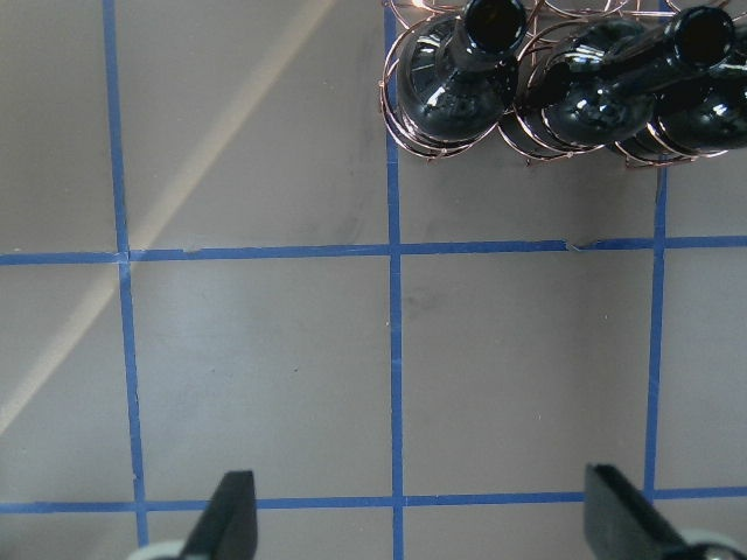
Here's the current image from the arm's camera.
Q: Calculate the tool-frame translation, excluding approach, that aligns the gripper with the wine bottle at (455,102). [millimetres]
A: Right 32 mm, then up 145 mm.
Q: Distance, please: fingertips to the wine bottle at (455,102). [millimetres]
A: 216 mm.
